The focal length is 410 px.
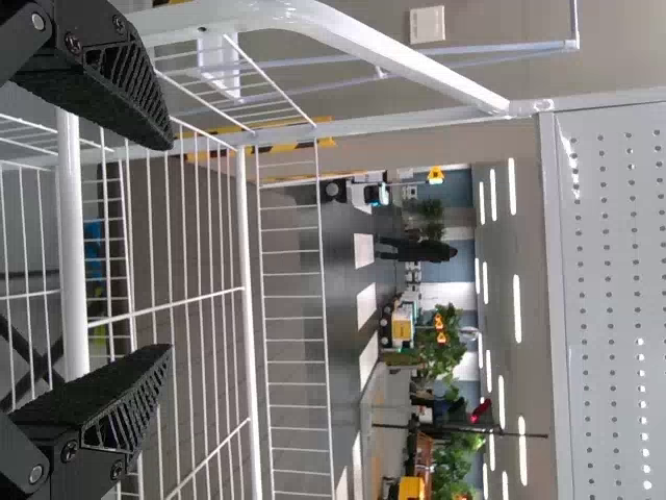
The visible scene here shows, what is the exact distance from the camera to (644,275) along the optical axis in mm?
407

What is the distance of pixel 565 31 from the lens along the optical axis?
4.293 feet

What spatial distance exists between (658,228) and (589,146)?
0.106m

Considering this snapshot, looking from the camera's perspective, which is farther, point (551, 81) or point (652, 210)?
point (551, 81)

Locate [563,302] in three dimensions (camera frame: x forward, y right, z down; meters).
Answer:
(0.422, 0.241, 0.059)

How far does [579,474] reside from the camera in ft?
1.379

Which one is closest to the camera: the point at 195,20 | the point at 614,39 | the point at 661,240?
the point at 195,20

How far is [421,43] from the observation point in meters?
1.436

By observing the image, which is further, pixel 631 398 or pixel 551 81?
pixel 551 81

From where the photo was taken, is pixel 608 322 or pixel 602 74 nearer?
pixel 608 322

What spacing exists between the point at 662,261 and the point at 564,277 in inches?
3.74

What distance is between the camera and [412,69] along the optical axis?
309 millimetres

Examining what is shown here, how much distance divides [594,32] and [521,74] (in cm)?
24.2

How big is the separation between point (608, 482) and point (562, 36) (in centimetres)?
136.5

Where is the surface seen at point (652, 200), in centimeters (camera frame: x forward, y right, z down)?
(40.5, 32.1, -4.6)

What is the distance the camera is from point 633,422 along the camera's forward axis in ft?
1.348

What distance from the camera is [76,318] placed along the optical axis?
0.849ft

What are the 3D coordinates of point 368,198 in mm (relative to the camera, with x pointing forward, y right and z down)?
(4480, 400, -520)

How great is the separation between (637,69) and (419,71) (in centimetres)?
136.8

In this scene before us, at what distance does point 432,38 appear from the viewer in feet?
4.658

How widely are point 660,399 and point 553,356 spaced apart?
10.7 centimetres

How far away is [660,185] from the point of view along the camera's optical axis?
40.3 centimetres

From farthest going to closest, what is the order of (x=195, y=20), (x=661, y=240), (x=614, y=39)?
(x=614, y=39) → (x=661, y=240) → (x=195, y=20)
